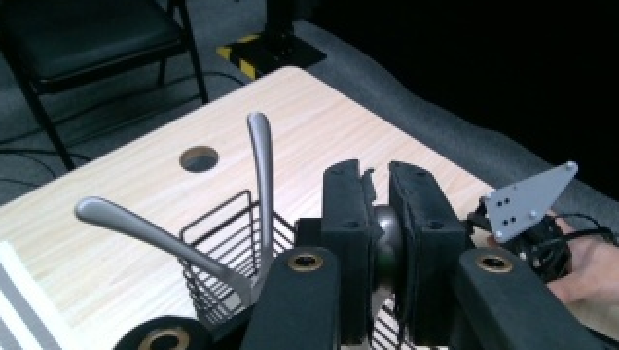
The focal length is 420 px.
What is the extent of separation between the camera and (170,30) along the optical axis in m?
1.18

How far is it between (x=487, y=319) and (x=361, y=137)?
55.4 centimetres

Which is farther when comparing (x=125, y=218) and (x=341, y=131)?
(x=341, y=131)

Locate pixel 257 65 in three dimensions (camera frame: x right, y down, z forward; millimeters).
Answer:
(-206, -448, 1744)

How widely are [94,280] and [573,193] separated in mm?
1291

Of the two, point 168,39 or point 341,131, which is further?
point 168,39

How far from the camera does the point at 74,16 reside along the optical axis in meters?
1.20

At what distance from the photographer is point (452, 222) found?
0.08 metres

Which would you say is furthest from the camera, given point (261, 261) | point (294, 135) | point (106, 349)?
point (294, 135)

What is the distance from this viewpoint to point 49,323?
410mm

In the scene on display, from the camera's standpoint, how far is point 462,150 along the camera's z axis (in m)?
1.36

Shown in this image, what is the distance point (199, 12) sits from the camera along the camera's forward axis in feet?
6.96

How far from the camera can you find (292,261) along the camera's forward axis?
0.237 ft

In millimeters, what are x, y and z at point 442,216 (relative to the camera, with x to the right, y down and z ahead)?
(27, 8, 82)

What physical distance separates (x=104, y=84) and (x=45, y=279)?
1.42 meters

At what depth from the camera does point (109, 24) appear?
3.878ft

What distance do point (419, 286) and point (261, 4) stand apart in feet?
7.62
